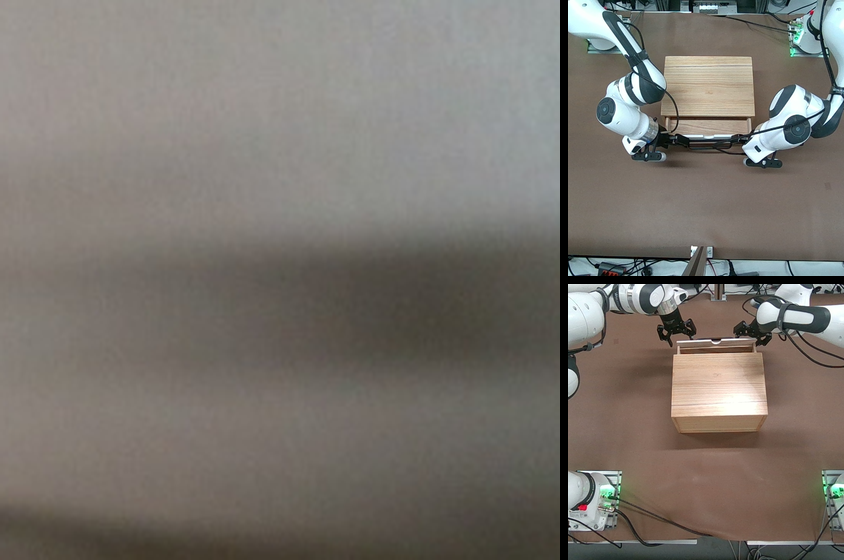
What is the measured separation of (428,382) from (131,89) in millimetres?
94

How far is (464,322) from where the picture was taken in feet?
0.807

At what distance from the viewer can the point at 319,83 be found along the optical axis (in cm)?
24.7

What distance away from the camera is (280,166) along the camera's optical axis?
0.251 meters

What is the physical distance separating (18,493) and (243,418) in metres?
0.065

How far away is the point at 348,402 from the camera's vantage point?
0.254 meters

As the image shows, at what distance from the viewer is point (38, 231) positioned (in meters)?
0.268

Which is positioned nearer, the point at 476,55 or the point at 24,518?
the point at 476,55

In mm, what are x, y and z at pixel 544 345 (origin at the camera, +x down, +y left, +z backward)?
(14, -53, -243)

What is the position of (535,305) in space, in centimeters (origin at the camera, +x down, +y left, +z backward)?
(0.6, -5.1, -24.2)

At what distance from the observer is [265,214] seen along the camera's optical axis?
254mm

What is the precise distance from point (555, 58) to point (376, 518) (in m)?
0.105

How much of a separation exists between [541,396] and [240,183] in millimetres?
79

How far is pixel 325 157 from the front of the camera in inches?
9.80

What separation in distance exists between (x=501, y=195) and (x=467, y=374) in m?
0.039

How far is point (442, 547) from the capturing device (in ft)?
0.829

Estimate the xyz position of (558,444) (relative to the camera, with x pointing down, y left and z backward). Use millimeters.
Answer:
(35, -57, -244)

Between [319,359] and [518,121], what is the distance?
66mm

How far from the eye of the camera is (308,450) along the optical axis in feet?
0.844
